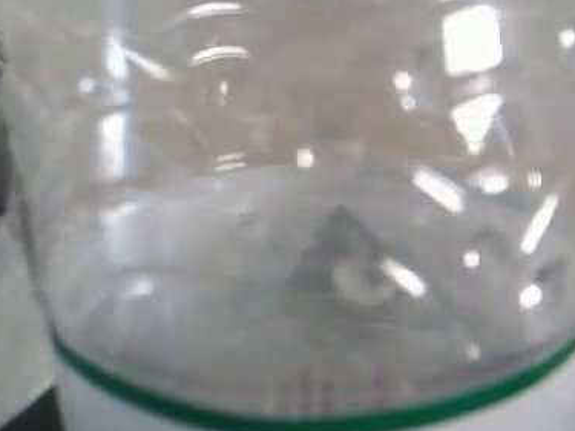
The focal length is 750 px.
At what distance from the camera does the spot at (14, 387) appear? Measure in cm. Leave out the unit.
26.5

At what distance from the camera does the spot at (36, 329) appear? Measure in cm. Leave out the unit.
26.6

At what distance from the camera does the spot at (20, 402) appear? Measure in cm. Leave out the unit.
27.5

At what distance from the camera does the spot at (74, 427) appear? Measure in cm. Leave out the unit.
8.7

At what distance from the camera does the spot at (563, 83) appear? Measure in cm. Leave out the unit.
47.2

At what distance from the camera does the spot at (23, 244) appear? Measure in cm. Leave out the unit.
25.4

